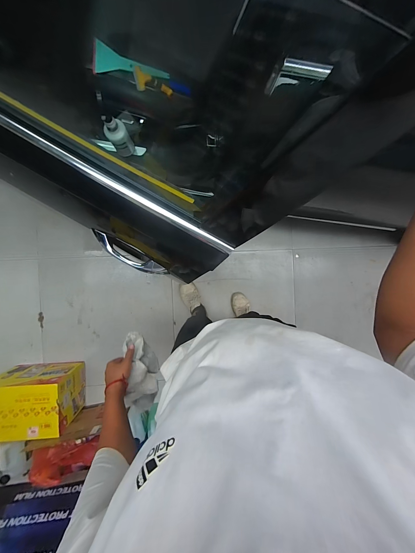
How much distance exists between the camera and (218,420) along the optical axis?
241mm

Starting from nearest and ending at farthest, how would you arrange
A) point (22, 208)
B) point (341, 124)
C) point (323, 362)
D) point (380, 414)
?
1. point (380, 414)
2. point (323, 362)
3. point (341, 124)
4. point (22, 208)

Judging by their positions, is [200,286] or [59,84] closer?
[59,84]

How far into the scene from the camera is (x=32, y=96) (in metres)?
0.85

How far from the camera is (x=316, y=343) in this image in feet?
1.08

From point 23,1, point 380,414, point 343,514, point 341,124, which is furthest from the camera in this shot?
point 23,1

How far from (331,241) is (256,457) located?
55.41 inches

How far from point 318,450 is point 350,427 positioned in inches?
1.45

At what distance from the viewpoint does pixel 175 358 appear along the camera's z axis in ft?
1.78

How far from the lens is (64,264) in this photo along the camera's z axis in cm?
144.3

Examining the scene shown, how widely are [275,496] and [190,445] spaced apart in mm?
89

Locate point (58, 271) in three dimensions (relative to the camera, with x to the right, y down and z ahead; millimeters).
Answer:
(-909, -28, 1444)

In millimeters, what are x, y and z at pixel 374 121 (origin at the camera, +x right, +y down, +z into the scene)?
(304, -282, 430)

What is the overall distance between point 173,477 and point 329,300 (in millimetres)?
1400

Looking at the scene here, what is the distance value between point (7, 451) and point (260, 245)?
5.807ft

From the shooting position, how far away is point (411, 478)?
0.549 feet

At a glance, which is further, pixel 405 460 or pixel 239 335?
pixel 239 335

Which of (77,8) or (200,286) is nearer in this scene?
(77,8)

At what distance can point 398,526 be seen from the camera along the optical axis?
148mm

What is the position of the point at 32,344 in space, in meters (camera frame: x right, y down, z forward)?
(-1.053, 0.413, 1.422)

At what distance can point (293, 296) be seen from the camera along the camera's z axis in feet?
4.97

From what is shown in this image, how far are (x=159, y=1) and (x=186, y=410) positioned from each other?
136.7cm

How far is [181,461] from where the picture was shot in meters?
0.22
